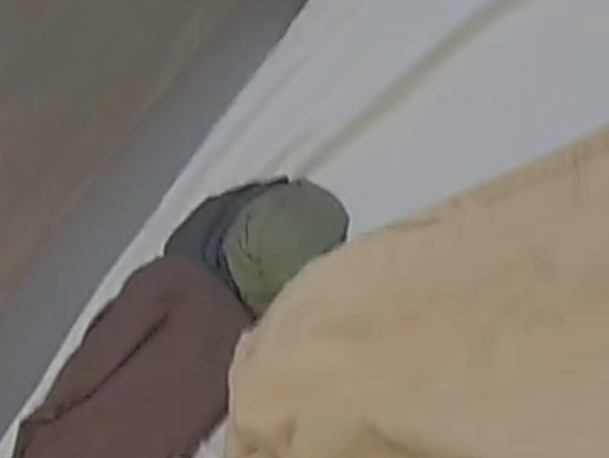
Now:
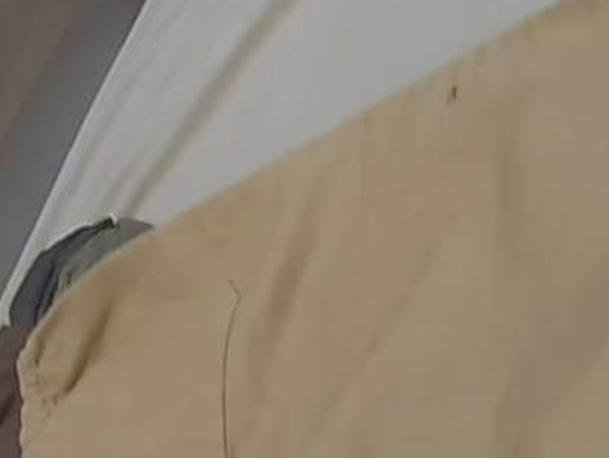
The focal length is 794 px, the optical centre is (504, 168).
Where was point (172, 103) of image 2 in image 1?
[349, 90]
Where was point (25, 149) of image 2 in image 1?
[174, 109]
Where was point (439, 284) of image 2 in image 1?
out of view
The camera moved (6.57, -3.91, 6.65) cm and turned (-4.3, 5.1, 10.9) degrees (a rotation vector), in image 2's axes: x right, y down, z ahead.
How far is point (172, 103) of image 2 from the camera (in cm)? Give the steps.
Match in image 1: (349, 90)
Lens distortion: too large to triangulate
Depth by eye ≈ 71.5 cm
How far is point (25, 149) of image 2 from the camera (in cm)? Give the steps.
Match in image 1: (174, 109)
Lens distortion: too large to triangulate
Depth by eye ≈ 100.2 cm
